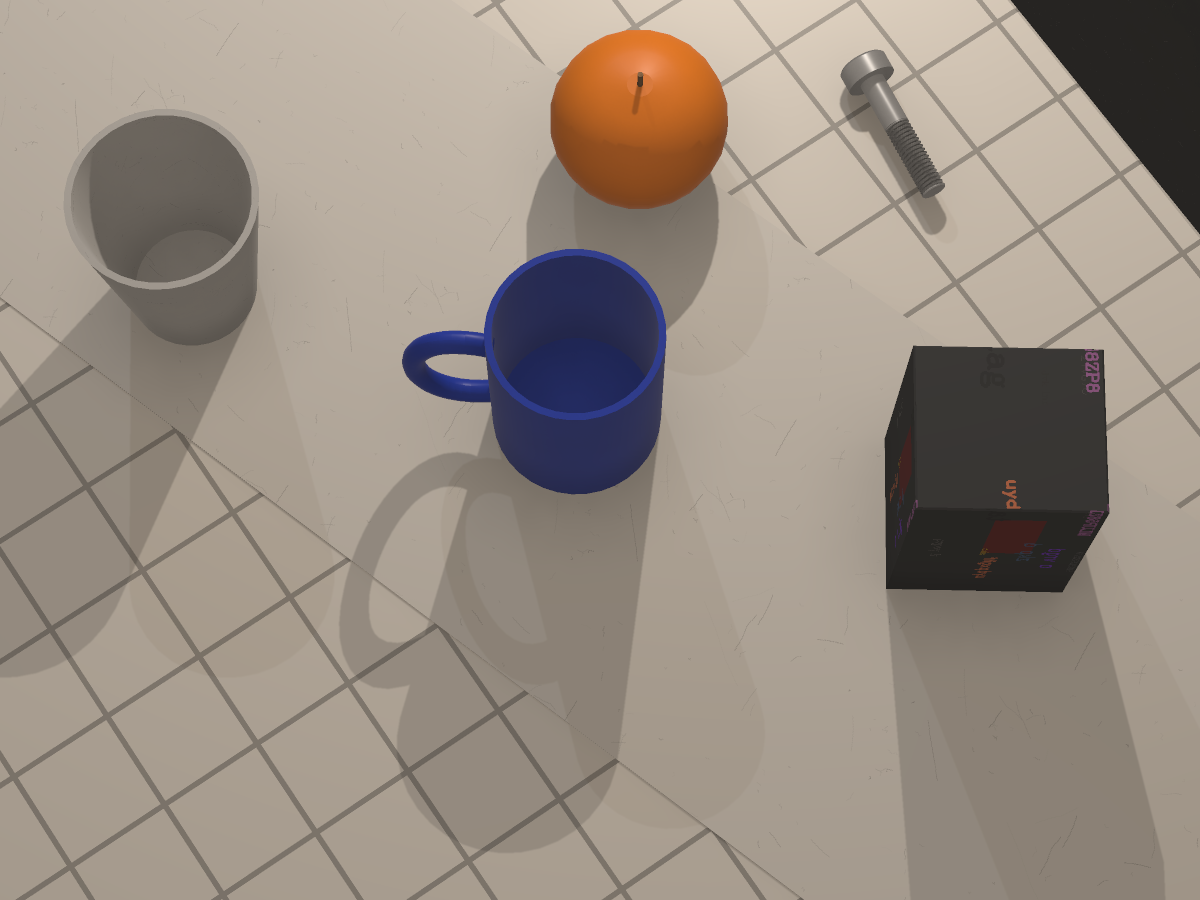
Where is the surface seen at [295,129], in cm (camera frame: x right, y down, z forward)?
(-14.0, -14.7, 131.8)

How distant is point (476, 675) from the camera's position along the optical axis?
124.0cm

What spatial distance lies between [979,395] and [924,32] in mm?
252

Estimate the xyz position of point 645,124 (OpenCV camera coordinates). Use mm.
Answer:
(20, -141, 1242)

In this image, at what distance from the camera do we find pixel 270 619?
1248mm

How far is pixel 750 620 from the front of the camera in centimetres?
124.7

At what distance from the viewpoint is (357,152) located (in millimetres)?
1314

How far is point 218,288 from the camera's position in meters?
1.212

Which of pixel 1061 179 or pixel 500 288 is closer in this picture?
pixel 500 288

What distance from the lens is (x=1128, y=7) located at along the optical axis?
61.29 inches

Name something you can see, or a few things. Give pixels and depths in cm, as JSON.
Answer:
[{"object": "mug", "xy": [563, 362], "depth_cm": 127.9}, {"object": "box", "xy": [995, 468], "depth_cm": 114.0}]

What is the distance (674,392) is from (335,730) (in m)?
0.212

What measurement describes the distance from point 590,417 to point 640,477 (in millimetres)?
106

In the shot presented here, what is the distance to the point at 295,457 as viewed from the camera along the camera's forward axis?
127.0cm

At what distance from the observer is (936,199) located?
1308 mm
